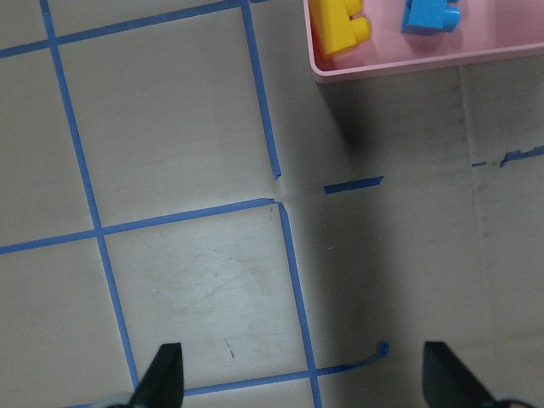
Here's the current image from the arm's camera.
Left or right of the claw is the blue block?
Right.
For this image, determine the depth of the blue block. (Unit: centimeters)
Approx. 42.7 centimetres.
